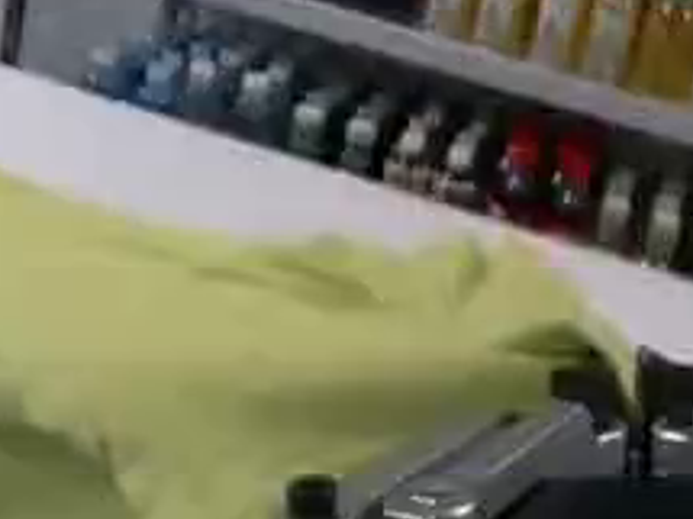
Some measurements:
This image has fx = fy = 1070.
pixel <33, 436> z-depth: 0.39 meters
distance camera to pixel <488, 207>: 1.44 meters
d(pixel <33, 436>, pixel <672, 311>): 0.36 meters
foreground pick, pixel <356, 17> vs pixel <672, 311>: Pixel <672, 311>
distance pixel <388, 130> to pixel <662, 14>: 0.42 meters
pixel <85, 224> distance from viewpoint: 0.57 meters
